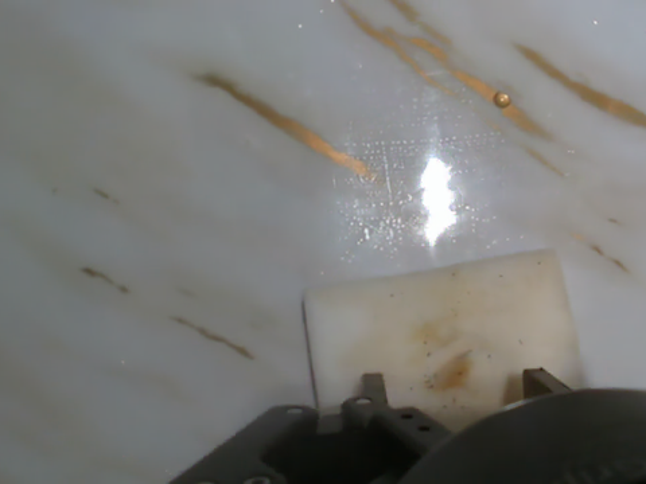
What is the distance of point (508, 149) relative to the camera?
258mm

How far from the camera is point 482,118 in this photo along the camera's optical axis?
26.1cm

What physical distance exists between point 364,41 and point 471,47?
4.7 centimetres

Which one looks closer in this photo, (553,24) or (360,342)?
(360,342)

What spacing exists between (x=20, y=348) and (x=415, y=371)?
0.544 feet

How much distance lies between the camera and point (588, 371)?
247mm

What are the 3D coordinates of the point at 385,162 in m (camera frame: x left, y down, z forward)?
(-0.027, -0.035, 0.262)

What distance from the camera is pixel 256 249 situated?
0.858 ft

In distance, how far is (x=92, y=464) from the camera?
25.6 cm

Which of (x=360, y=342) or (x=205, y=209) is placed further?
(x=205, y=209)

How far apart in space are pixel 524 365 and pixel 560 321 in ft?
0.07

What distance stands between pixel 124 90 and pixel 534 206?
0.18 meters

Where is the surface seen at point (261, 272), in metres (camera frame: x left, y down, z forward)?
(0.026, 0.013, 0.260)

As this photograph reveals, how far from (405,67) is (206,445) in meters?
0.18

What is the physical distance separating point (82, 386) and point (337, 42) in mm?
183

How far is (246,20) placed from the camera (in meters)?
0.27

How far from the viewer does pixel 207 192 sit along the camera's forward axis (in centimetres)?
26.6

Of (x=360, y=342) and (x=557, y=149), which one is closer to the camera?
(x=360, y=342)

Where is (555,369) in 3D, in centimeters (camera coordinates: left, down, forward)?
(-8.6, 4.7, 22.1)

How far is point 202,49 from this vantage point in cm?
27.3

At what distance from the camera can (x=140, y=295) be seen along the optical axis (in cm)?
26.3
